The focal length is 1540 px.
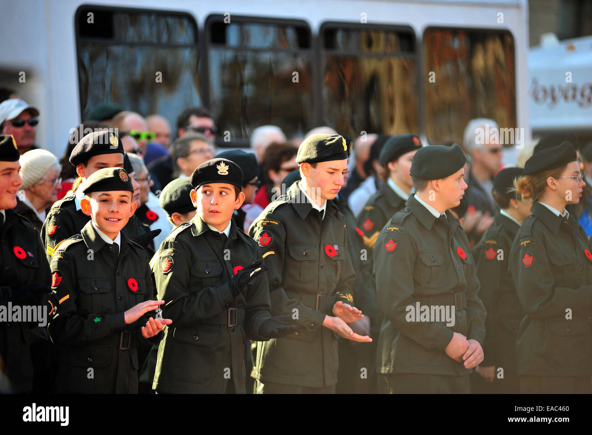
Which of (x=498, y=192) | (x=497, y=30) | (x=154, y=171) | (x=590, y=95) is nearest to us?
(x=498, y=192)

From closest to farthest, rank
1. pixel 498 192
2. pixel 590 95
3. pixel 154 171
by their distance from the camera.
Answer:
pixel 498 192, pixel 154 171, pixel 590 95

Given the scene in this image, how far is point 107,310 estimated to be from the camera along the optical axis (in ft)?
25.0

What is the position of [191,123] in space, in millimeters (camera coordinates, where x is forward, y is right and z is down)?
(15094, -1022, -926)

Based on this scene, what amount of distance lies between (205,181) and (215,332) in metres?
0.80

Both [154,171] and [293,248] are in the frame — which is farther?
[154,171]

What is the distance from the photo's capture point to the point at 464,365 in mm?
8398

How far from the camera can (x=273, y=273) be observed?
8.46 metres

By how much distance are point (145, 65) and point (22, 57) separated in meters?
1.93

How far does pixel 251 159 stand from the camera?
10.8 m

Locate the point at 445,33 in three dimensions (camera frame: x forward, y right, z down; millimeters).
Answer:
(19906, 1937, -2382)

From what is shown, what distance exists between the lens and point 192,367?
7.79 m

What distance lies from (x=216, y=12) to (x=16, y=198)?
28.0 ft

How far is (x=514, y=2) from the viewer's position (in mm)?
20969

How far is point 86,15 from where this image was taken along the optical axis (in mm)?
15117

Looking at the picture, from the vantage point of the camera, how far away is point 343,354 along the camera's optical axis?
11117mm

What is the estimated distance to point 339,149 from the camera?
871 centimetres

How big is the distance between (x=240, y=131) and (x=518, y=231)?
307 inches

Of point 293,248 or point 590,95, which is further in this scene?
point 590,95

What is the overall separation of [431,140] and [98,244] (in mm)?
12501

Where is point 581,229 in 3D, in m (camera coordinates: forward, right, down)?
(9.72, 1.81, 0.07)

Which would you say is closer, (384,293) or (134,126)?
(384,293)

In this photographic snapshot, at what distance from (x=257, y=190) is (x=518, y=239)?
2952 mm
